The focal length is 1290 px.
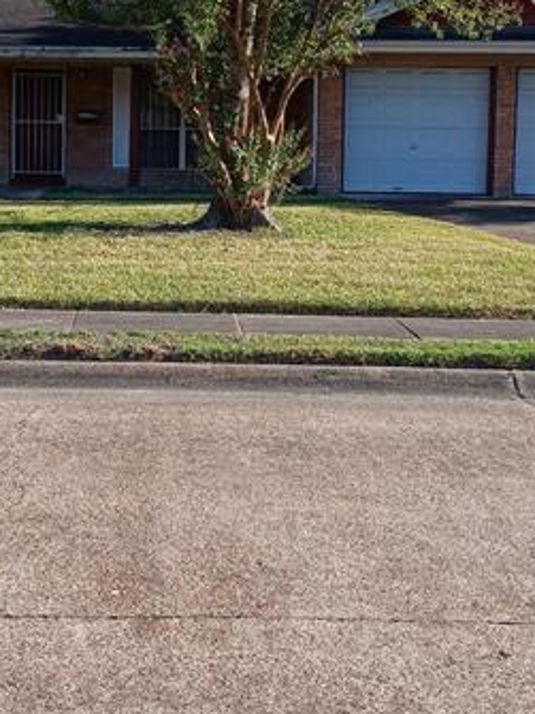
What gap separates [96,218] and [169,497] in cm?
992

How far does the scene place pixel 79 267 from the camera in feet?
39.3

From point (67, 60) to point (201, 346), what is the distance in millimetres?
14717

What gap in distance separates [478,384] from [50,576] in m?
4.74

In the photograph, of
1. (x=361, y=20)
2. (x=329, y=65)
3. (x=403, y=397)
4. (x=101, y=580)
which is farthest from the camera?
(x=329, y=65)

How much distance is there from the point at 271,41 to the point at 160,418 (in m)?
7.28

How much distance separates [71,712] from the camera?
12.7ft

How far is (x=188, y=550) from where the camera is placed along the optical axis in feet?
17.6

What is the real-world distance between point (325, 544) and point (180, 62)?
374 inches

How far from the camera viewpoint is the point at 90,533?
5526mm

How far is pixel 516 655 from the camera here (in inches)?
175

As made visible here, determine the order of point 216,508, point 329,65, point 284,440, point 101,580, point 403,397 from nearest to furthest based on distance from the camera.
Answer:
point 101,580, point 216,508, point 284,440, point 403,397, point 329,65

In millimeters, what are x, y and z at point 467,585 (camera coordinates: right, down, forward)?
(755, 856, 5096)

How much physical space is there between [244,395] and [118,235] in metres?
5.52

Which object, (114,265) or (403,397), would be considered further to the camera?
(114,265)

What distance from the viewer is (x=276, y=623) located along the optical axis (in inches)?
182

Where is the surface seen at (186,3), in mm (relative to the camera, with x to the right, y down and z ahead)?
(-778, -3425, 12229)

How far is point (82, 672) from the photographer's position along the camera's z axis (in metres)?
4.16

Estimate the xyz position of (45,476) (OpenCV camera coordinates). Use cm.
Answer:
(-110, 59, 643)

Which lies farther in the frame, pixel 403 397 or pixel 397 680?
pixel 403 397

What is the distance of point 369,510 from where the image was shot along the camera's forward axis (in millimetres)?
6035

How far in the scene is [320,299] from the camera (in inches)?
429

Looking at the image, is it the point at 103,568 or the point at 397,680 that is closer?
the point at 397,680
